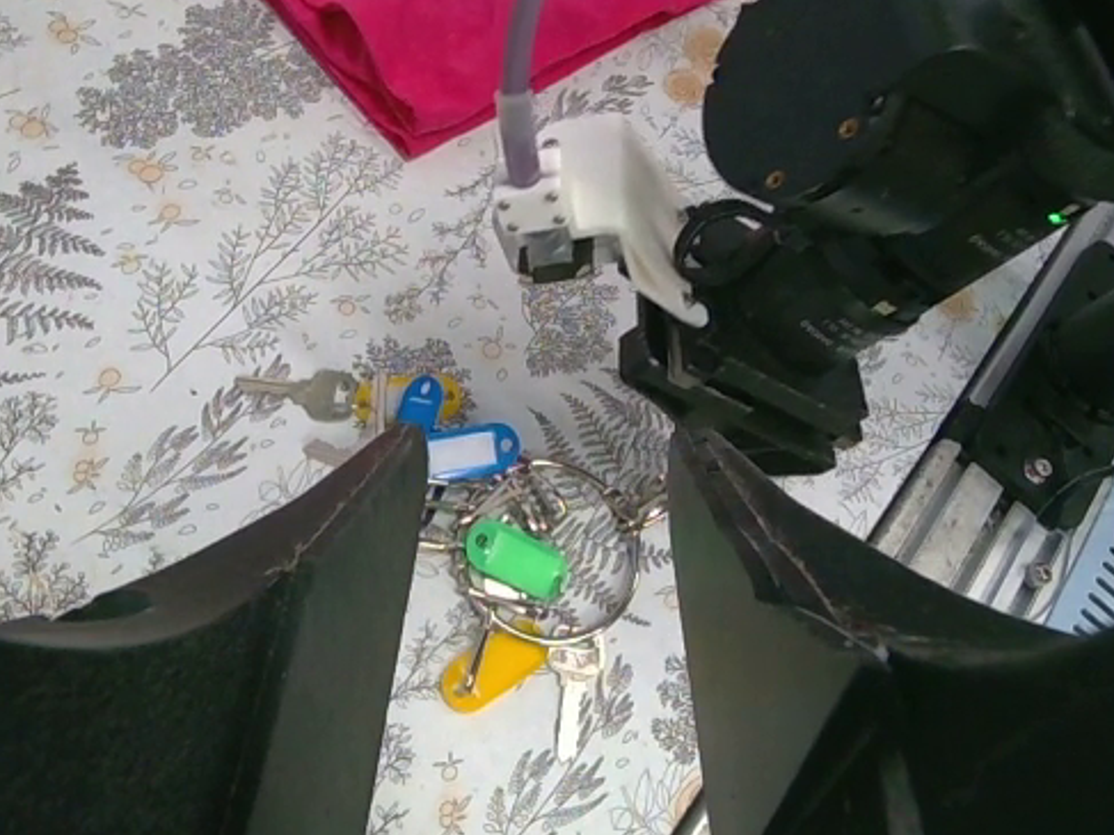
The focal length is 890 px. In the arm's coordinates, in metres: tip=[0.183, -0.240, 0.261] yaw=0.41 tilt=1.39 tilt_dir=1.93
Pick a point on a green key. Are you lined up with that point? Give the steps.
Green key: pixel (504, 552)
Going straight down, the gripper lands at: (395, 667)
Offset right in the picture ≈ 0.040 m
Offset up in the picture ≈ 0.047 m
Picture right, in the arm's axes = (cos(yaw), sin(yaw)) = (cos(0.41), sin(0.41)) = (0.917, 0.399)
Picture up, in the arm's axes = (-sin(yaw), cos(yaw)) = (-0.399, 0.917)
Move = offset right · picture right + offset up · picture up = 0.040 · (0.917, 0.399) + 0.047 · (-0.399, 0.917) = (0.018, 0.059) m
Target = tip + move = (0.183, -0.240) + (0.018, 0.059) = (0.201, -0.181) m
Length of the move = √(0.018² + 0.059²) = 0.062 m
Lined up (within 0.02 m)? 0.062 ≥ 0.02, so no
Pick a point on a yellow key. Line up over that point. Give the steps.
Yellow key: pixel (508, 659)
Going straight down, the gripper lands at: (395, 667)
Offset right in the picture ≈ 0.046 m
Offset up in the picture ≈ 0.005 m
Picture right, in the arm's axes = (cos(yaw), sin(yaw)) = (cos(0.41), sin(0.41)) = (0.917, 0.399)
Picture up, in the arm's axes = (-sin(yaw), cos(yaw)) = (-0.399, 0.917)
Move = offset right · picture right + offset up · picture up = 0.046 · (0.917, 0.399) + 0.005 · (-0.399, 0.917) = (0.040, 0.023) m
Target = tip + move = (0.183, -0.240) + (0.040, 0.023) = (0.223, -0.217) m
Length of the move = √(0.040² + 0.023²) = 0.046 m
Lined up before moving (within 0.02 m)? 0.046 ≥ 0.02, so no
